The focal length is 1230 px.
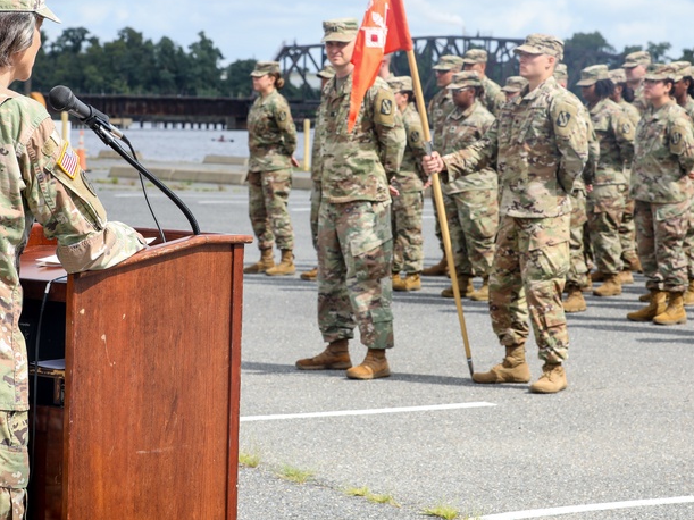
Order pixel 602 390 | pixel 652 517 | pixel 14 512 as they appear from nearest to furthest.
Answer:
1. pixel 14 512
2. pixel 652 517
3. pixel 602 390

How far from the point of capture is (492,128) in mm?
8033

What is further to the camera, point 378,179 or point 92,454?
point 378,179

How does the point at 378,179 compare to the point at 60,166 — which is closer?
the point at 60,166

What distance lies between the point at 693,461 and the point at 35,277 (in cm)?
381

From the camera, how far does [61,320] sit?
3.14m

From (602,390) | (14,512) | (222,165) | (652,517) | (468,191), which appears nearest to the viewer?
(14,512)

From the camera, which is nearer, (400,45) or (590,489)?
(590,489)

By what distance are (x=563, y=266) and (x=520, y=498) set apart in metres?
2.57

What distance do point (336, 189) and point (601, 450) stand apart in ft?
8.39

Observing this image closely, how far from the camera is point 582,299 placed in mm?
11198

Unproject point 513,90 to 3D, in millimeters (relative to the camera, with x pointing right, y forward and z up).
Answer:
(2149, 15746, 2186)

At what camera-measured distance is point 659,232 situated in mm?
10664

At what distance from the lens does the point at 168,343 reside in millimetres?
3005

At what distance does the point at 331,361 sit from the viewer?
8051mm

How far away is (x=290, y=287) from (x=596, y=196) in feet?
10.5

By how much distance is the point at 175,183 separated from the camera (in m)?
28.9

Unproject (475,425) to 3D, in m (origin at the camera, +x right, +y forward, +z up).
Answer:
(0.68, 6.54, -0.88)

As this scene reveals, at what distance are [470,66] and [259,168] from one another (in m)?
2.60

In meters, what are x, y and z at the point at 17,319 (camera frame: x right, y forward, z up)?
(-0.72, 2.70, -0.13)

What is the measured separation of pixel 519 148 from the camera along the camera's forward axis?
767cm

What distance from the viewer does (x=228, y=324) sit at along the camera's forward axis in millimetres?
3198

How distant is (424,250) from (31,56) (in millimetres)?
13502
